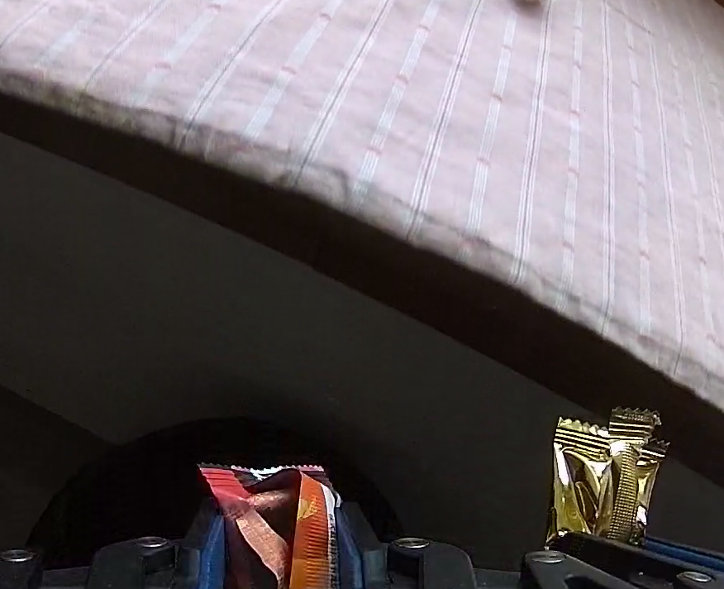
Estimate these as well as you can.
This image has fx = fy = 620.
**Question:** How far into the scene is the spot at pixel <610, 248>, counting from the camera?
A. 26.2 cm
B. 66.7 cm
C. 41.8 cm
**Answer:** A. 26.2 cm

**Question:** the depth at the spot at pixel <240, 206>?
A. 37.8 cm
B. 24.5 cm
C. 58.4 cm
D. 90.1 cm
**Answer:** B. 24.5 cm

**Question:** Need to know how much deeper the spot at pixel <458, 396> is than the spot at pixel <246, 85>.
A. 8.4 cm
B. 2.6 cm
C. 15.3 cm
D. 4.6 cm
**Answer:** C. 15.3 cm

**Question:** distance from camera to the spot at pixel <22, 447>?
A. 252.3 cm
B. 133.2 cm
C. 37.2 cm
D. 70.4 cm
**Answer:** D. 70.4 cm

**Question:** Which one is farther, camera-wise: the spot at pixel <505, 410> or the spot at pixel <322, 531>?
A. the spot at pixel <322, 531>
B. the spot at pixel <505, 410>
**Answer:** B. the spot at pixel <505, 410>

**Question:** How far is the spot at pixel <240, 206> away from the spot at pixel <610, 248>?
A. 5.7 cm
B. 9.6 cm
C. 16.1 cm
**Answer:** C. 16.1 cm

